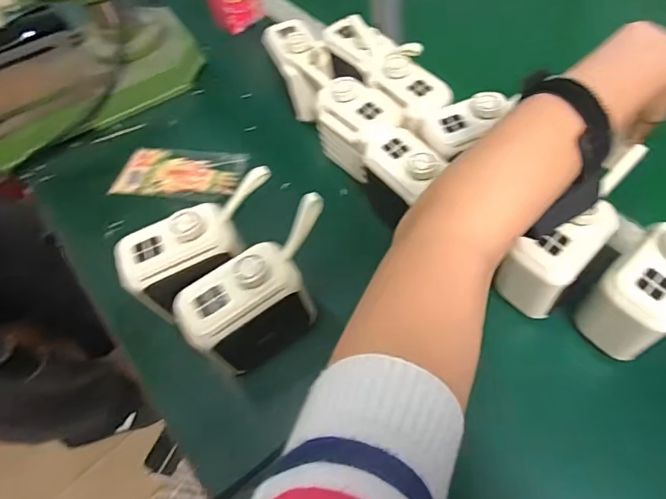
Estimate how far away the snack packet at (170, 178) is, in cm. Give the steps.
Endpoints: (119, 171), (241, 180)
Actual size ≈ 13.9 cm
Size in pixels = √((241 − 119)² + (180 − 171)²) = 122 px
Focal length ≈ 450 px
Distance = focal length × actual size / size in pixels = 450 × 13.9 / 122 = 51.3 cm
